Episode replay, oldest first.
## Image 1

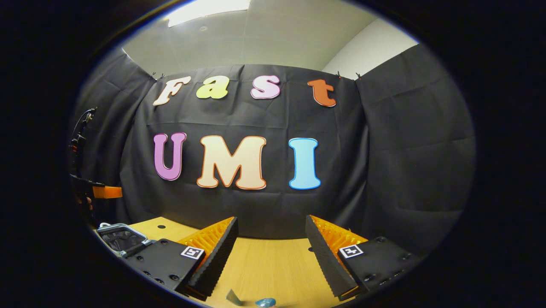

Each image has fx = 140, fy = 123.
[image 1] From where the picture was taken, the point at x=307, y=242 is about 0.628 m away.
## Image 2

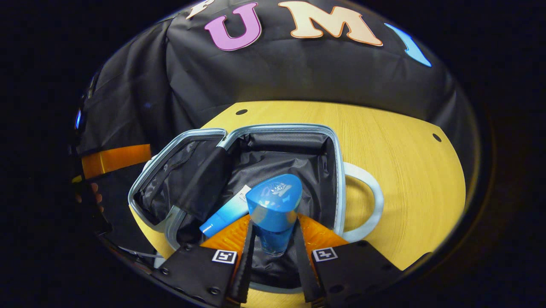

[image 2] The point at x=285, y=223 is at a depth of 0.091 m.
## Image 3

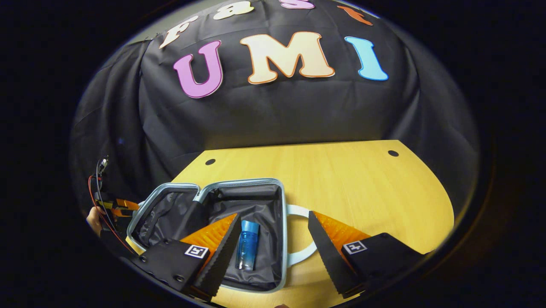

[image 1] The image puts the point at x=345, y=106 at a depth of 0.845 m.
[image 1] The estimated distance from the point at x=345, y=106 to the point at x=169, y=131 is 1.236 m.
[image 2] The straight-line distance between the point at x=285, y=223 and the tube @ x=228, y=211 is 0.150 m.
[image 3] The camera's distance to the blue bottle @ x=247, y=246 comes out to 0.230 m.
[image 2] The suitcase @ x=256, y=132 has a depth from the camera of 0.318 m.
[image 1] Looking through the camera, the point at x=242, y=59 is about 1.837 m away.
